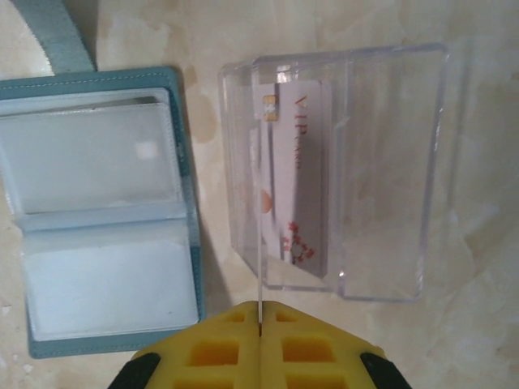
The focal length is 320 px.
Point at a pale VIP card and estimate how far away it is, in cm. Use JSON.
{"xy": [296, 105], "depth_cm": 13.2}
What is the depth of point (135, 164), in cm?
16.8
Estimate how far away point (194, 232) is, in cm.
19.0
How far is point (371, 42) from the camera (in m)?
0.163
